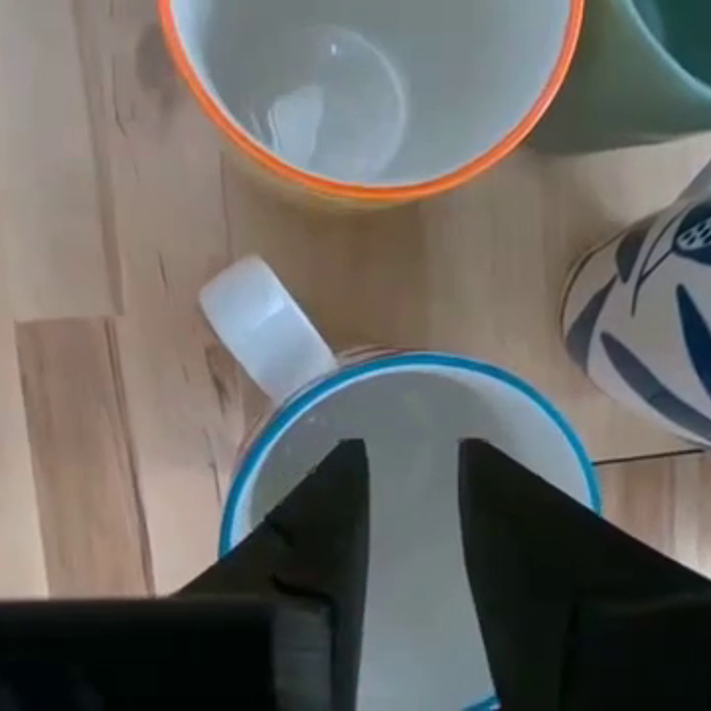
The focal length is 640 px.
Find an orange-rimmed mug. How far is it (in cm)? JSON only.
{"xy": [368, 99], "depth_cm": 23.1}
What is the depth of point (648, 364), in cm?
17.6
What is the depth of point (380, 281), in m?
0.266
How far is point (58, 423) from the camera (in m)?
0.269
